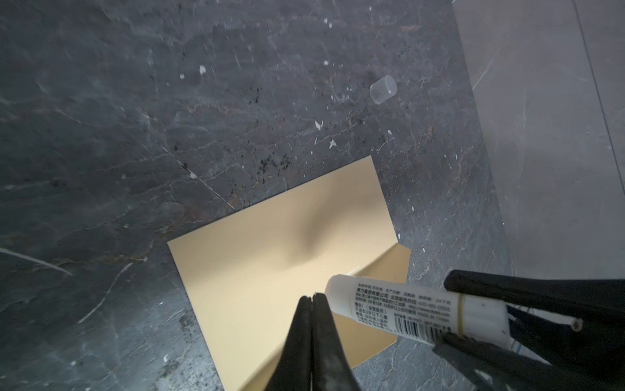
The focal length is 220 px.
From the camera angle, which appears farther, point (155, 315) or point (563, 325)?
point (155, 315)

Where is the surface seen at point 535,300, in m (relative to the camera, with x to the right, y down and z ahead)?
(0.092, 0.044, 0.089)

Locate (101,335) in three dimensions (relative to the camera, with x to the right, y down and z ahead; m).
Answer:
(-0.113, 0.076, 0.117)

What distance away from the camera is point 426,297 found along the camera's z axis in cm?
10.9

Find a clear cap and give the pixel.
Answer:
[383,89]

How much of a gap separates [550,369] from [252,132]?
0.201 metres

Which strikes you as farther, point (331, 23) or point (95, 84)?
point (331, 23)

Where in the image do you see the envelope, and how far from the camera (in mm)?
(270, 254), 177 mm

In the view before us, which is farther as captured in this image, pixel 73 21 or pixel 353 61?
pixel 353 61

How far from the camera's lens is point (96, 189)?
0.408ft

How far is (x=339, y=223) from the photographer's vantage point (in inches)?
8.80

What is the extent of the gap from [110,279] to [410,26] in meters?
0.506

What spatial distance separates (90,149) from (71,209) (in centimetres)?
3.2

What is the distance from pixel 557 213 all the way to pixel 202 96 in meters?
0.722

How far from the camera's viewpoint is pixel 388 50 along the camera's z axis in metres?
0.333

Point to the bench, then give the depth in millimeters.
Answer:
(135,135), 139 millimeters

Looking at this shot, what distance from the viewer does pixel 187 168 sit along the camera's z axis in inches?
6.00

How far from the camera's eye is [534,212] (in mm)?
517

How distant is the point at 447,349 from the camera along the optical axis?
0.095 meters

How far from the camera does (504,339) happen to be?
8.7cm
